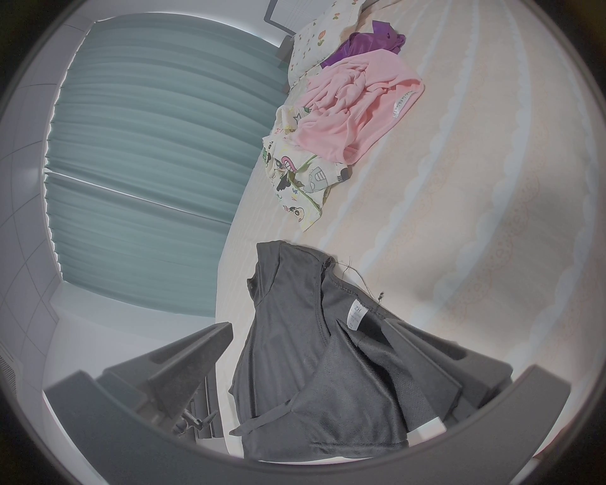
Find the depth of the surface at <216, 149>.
I'd say 1.20 m.
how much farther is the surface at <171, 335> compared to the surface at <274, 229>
1.25 m farther.
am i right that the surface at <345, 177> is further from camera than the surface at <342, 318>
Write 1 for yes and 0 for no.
1
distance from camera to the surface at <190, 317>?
Maybe 2.03 m.
